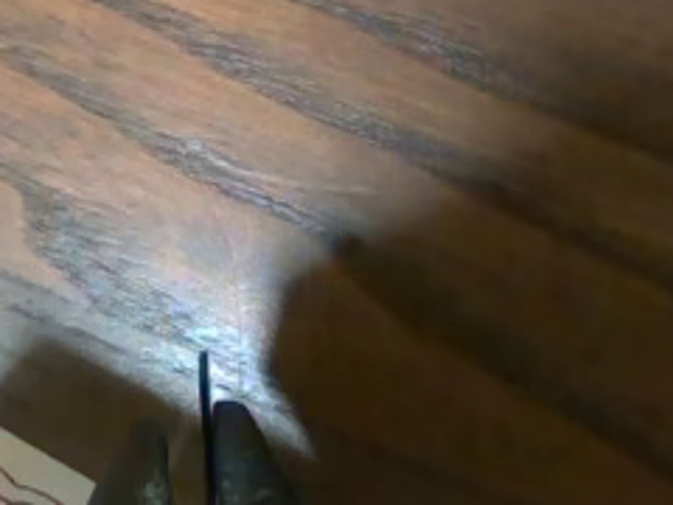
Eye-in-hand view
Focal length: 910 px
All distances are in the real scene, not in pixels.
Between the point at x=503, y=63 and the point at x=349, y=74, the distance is 1.7 centimetres.
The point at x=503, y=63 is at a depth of 10.7 centimetres.
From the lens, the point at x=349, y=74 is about 11.0 centimetres away.
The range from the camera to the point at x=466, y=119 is 10.8 centimetres.
